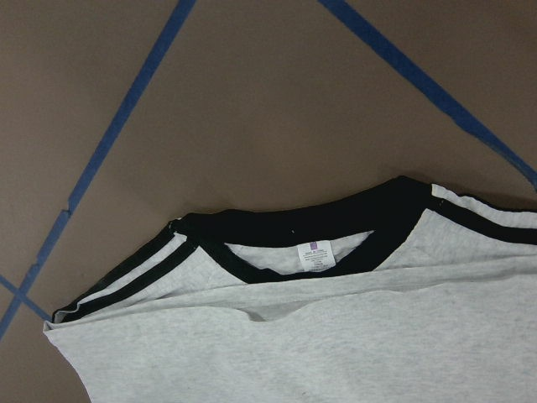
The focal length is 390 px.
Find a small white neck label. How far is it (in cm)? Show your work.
Position in the image: (315, 256)
Edges: (300, 261), (332, 252)
Apparent span = √((332 - 300)² + (261 - 252)²) = 33 px
Actual span ≈ 2.5 cm
Distance = focal length · actual span / apparent span = 390 · 2.5 / 33 = 29.5 cm
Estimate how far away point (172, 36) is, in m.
0.27
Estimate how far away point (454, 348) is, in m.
0.29
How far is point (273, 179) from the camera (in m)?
0.28
